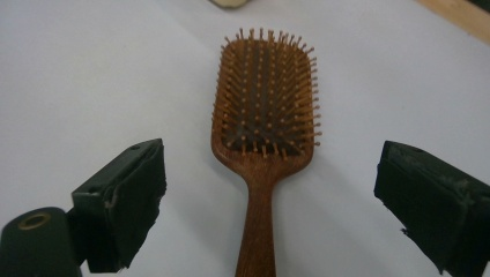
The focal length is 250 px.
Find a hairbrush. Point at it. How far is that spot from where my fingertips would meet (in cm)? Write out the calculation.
Where the fingertips would meet: pixel (264, 152), depth ≈ 11.2 cm
Hairbrush: pixel (265, 109), depth ≈ 19.1 cm
Forward = object depth - fingertip depth = 19.1 - 11.2 = 7.9 cm
Right of the fingertips ≈ 0.7 cm
Down from the fingertips ≈ -2.9 cm
Straight-line distance = √(forward² + right² + down²) = √(7.9² + 0.7² + (-2.9)²) = 8.4 cm
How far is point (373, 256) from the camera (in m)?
0.181
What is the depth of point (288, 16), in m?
0.275
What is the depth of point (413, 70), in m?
0.260
